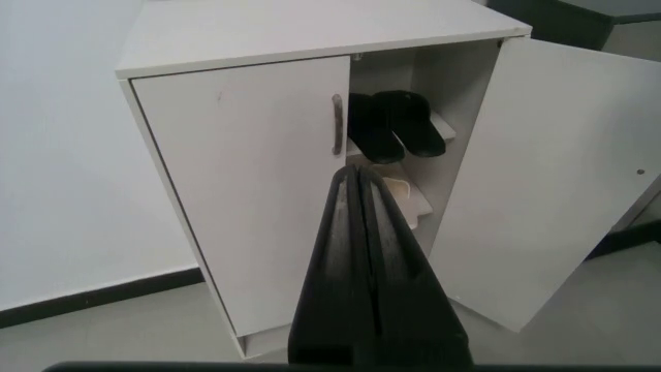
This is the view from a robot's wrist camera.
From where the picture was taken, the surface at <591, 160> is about 19 in away.
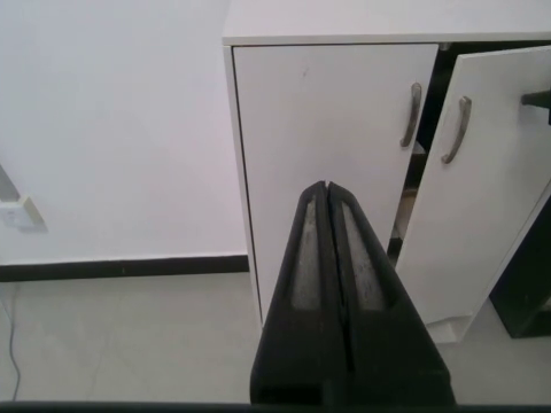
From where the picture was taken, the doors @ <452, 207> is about 24 in away.
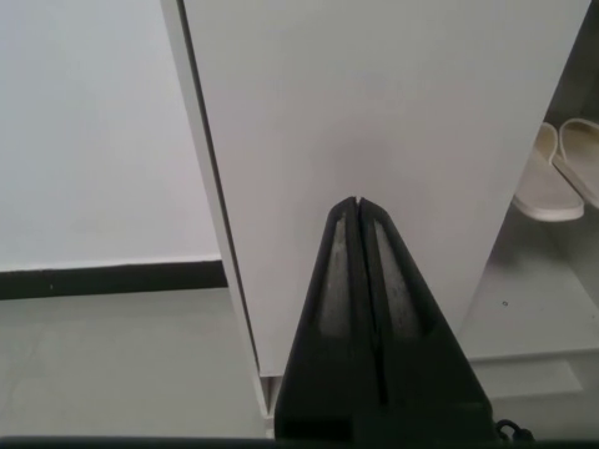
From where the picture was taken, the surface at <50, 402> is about 25 in away.
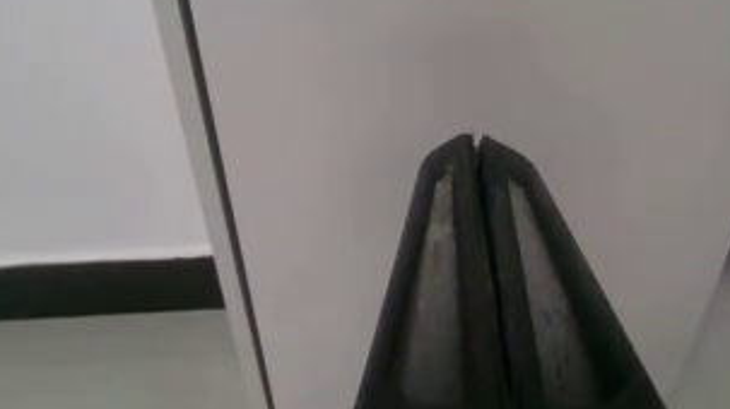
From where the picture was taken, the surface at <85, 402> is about 28 in away.
